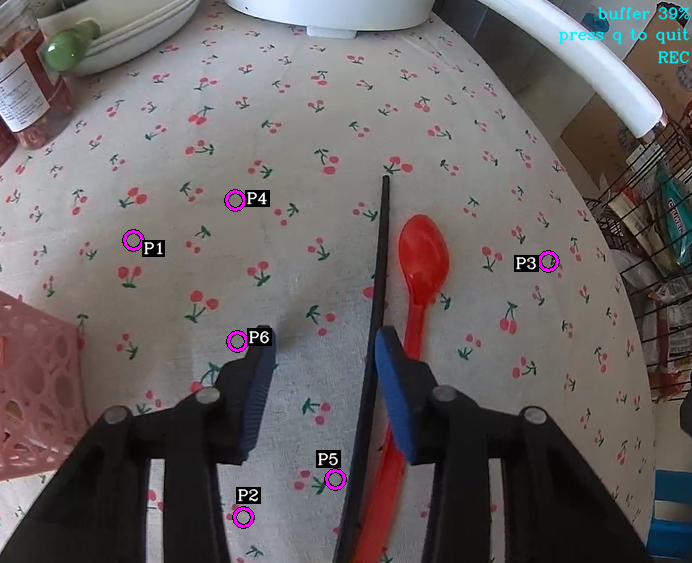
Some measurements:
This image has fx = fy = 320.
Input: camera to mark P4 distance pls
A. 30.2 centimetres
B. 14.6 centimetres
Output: B. 14.6 centimetres
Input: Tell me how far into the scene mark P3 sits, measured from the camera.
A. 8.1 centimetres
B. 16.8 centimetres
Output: B. 16.8 centimetres
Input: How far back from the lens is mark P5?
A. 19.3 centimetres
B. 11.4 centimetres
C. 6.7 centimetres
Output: B. 11.4 centimetres
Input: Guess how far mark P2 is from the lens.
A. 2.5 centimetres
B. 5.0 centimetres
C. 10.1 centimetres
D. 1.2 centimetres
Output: C. 10.1 centimetres
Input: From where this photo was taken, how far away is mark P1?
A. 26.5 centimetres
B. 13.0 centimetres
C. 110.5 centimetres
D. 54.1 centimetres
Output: B. 13.0 centimetres
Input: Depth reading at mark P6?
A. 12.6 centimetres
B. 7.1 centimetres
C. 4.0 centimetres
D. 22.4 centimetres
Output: A. 12.6 centimetres
